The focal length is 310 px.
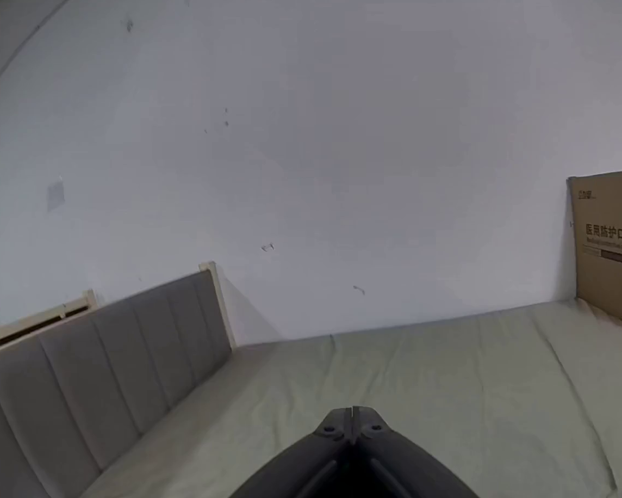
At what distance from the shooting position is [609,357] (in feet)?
1.620

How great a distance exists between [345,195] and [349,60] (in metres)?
0.549

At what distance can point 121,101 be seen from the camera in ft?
4.368

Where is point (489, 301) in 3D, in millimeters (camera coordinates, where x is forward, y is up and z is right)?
(1056, -193, 692)

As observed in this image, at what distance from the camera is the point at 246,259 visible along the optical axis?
1.255 metres

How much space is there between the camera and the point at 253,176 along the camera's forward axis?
1.213 metres

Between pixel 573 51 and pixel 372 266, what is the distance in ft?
4.374

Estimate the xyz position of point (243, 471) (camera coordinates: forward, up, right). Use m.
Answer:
(0.488, -0.421, -0.145)

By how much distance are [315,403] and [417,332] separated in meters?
0.492

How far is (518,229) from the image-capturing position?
3.299 ft

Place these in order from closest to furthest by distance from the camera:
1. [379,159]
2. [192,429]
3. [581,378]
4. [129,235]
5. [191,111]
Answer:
1. [581,378]
2. [192,429]
3. [379,159]
4. [191,111]
5. [129,235]

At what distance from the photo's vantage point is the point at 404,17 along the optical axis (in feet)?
3.298

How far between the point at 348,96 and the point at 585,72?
106.1 cm

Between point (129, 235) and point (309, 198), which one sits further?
point (129, 235)

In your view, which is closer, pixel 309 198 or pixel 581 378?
pixel 581 378

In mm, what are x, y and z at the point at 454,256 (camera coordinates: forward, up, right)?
(1074, -19, 533)

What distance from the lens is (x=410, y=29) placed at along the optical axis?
100.8cm

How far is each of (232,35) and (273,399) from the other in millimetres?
1442

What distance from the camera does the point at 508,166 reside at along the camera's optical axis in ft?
3.252

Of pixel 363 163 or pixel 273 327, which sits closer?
pixel 363 163

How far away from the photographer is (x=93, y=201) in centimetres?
142.6

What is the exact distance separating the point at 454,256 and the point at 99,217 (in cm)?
171.8

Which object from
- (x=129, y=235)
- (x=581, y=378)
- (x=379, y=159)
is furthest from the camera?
(x=129, y=235)
